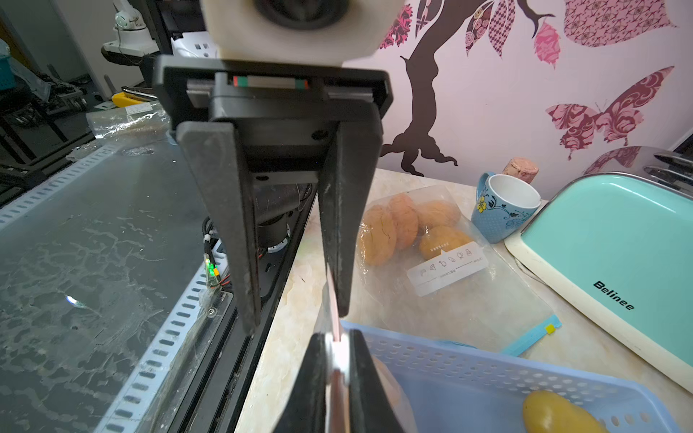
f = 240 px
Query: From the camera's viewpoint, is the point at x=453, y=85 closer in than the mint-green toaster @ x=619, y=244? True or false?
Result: false
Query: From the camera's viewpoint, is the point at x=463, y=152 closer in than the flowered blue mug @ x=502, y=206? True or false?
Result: false
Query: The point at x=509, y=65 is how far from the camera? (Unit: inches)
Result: Looks like 18.2 in.
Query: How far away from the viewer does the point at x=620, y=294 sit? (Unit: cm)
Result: The camera is 32.5 cm from the point at x=620, y=294.
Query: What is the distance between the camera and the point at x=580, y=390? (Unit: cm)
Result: It's about 25.5 cm away.
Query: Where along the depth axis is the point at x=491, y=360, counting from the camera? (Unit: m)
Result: Close to 0.247 m.
